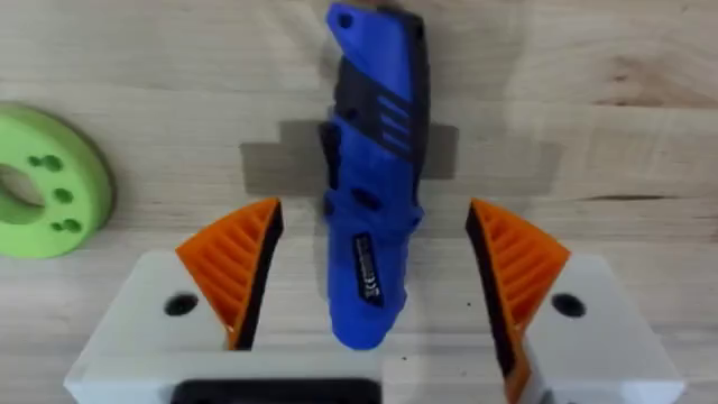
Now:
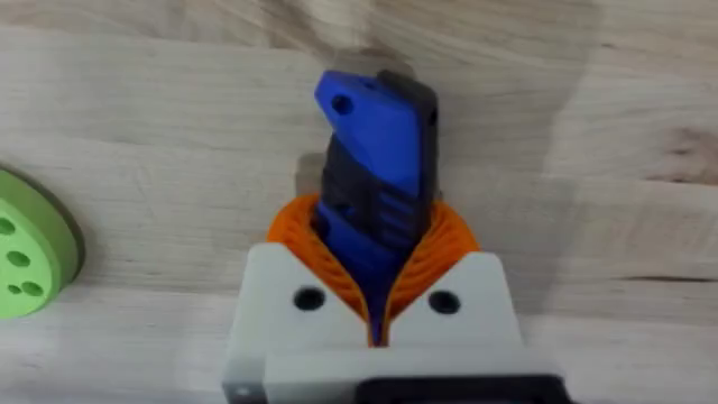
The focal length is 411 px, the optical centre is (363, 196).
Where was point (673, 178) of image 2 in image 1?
[617, 102]
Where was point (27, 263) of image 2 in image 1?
[70, 200]
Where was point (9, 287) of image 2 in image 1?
[52, 225]
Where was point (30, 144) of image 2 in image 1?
[74, 94]
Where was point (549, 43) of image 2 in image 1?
out of view
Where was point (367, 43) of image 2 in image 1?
out of view
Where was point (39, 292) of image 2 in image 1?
[78, 229]
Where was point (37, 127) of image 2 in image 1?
[81, 78]
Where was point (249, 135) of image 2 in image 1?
[263, 77]
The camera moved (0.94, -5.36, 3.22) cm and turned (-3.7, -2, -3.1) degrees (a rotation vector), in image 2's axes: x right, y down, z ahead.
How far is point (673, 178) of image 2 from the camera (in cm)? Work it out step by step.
Match in image 1: (617, 102)
Lens distortion: small
Without the rotation = (617, 102) rotated by (3.7, 2, 3.1) degrees = (647, 86)
Disparity in y = 86 - 178 = -92 px
Pixels from centre = 86 - 196 = -110 px
Depth = (focal length * move down - pixels from centre * move ahead) / disparity = (411 * (-5.36) - (-110) * 3.22) / (-92) = (-2202.96 - (-354.2)) / (-92) = -1848.76 / (-92) = 20.1 cm
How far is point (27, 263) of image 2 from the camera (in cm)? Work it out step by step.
Match in image 1: (70, 200)
Lens distortion: small
Without the rotation = (70, 200) rotated by (3.7, 2, 3.1) degrees = (91, 159)
Disparity in y = 159 - 263 = -104 px
Pixels from centre = 159 - 196 = -37 px
Depth = (focal length * move down - pixels from centre * move ahead) / disparity = (411 * (-5.36) - (-37) * 3.22) / (-104) = (-2202.96 - (-119.14)) / (-104) = -2083.82 / (-104) = 20.0 cm
